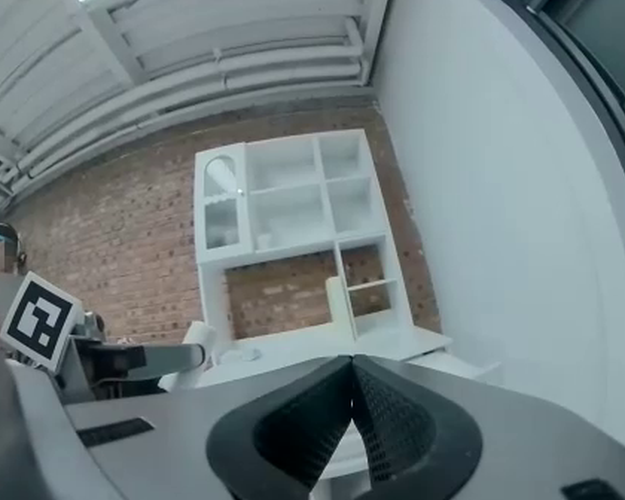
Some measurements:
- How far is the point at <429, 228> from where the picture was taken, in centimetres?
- About 120.1 cm
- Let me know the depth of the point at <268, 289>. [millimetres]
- About 1339 mm
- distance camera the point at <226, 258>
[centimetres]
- About 108.9 cm
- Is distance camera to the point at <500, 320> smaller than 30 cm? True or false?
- False
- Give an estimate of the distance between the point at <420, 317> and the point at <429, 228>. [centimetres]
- About 55.8 cm
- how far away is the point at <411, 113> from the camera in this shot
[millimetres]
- About 1114 mm
